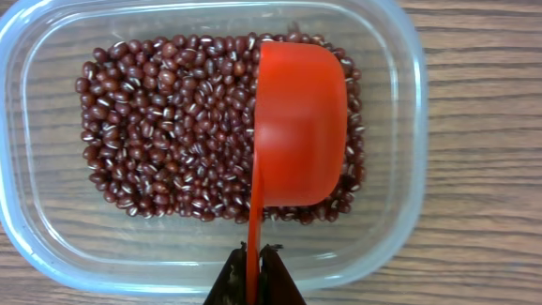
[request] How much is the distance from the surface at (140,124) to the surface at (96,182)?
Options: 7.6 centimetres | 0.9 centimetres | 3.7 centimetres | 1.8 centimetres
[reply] 3.7 centimetres
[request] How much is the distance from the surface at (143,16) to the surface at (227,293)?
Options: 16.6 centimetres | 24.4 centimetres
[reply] 16.6 centimetres
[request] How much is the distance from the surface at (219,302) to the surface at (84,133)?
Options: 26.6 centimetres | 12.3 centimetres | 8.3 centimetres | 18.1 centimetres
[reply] 12.3 centimetres
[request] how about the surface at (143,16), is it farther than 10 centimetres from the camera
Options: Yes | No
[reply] Yes
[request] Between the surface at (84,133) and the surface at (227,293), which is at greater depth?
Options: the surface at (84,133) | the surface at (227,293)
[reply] the surface at (84,133)
